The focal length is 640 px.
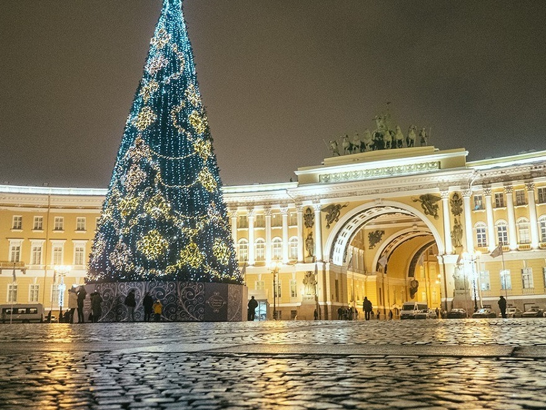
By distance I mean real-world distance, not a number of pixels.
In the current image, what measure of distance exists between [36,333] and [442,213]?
4276 cm

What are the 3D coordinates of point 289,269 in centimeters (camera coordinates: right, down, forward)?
(154, 591, 5858)

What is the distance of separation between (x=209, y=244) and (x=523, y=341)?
17342 millimetres

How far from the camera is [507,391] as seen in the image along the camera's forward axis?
12.7 ft

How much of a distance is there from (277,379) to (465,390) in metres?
1.38

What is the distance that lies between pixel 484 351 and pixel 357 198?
1928 inches

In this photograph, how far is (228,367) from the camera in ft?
18.5

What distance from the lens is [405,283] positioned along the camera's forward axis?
2803 inches

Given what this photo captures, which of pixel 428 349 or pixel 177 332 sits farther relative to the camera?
pixel 177 332

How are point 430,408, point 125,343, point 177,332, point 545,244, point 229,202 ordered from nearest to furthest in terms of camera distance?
point 430,408, point 125,343, point 177,332, point 545,244, point 229,202

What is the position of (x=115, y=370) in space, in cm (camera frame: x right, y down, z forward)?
(-134, 141, 547)

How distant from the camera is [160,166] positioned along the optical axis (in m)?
24.2

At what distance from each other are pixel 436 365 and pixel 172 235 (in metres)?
19.2

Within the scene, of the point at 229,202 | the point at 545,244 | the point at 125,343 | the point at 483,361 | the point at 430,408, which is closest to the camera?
the point at 430,408

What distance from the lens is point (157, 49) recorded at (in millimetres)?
25011

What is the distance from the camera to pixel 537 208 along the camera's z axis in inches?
1992

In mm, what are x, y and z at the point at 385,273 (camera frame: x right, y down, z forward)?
(11918, 7308, 67656)

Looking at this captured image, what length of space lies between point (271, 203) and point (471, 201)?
18.3 meters

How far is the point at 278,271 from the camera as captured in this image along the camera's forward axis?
58408mm

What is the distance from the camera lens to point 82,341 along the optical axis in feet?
33.4

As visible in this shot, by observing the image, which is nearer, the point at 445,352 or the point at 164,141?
the point at 445,352

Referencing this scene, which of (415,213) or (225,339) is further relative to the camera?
(415,213)

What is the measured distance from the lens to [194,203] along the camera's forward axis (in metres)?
24.5
